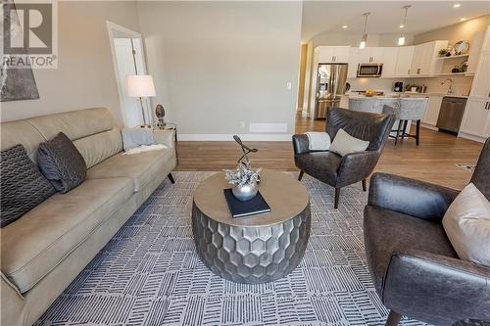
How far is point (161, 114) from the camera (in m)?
3.37
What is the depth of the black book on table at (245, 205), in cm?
142.1
